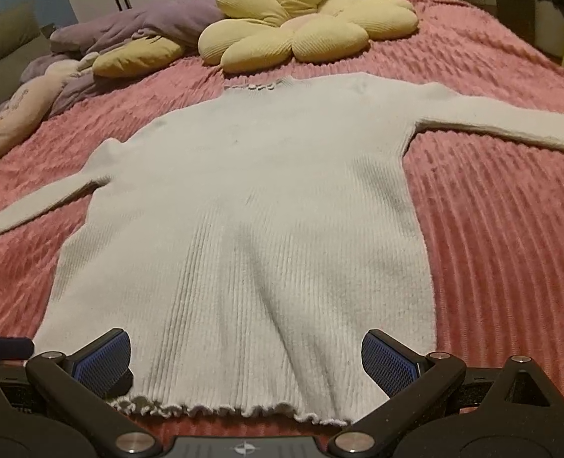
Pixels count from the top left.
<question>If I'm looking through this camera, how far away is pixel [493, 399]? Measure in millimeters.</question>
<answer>about 64 millimeters</answer>
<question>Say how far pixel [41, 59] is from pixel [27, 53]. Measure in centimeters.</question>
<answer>about 58.5 centimeters</answer>
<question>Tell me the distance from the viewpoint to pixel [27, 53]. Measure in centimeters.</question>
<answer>about 156.0 centimeters</answer>
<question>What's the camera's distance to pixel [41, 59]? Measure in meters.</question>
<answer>about 1.221 meters</answer>
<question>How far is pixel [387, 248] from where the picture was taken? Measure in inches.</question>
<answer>about 11.0 inches</answer>
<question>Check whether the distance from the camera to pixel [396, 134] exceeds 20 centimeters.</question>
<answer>yes</answer>
